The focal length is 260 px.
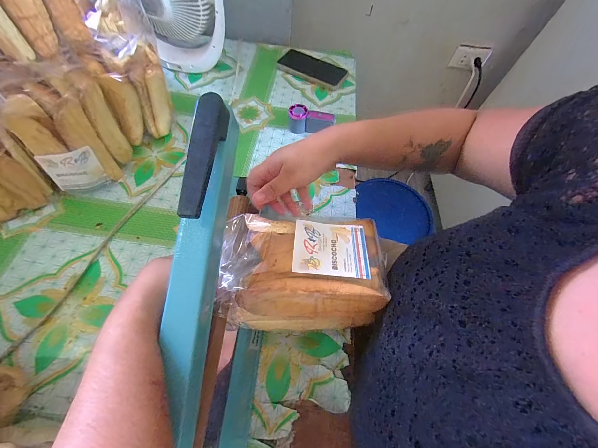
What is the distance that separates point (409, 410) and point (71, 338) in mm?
409

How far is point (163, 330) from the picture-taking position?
7.85 inches

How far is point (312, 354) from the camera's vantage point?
0.344 metres

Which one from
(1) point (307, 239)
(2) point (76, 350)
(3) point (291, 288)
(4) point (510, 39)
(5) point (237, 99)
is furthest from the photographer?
(4) point (510, 39)

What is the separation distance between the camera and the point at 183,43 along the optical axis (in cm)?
57.0

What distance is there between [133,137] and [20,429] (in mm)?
421

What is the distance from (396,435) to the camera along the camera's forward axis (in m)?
0.177

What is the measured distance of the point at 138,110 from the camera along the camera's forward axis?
1.447 ft

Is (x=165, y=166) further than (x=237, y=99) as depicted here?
No

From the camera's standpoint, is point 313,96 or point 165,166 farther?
point 313,96

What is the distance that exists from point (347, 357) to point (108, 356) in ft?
0.875

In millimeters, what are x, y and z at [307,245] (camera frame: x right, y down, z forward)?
(9, 22, 277)

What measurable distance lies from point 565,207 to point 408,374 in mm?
158

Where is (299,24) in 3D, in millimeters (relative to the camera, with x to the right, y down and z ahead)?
(1, -604, 795)

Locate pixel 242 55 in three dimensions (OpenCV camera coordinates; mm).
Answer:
(-138, -415, 644)

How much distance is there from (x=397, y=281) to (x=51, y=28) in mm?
523

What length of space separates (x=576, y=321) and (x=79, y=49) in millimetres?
605

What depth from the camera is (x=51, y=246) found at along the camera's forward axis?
0.398 meters

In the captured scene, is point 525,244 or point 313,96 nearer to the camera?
point 525,244

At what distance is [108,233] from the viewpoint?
41.5 centimetres

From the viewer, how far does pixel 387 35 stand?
904mm

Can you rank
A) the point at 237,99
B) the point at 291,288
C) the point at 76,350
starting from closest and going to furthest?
1. the point at 291,288
2. the point at 76,350
3. the point at 237,99

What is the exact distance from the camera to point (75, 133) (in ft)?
1.226
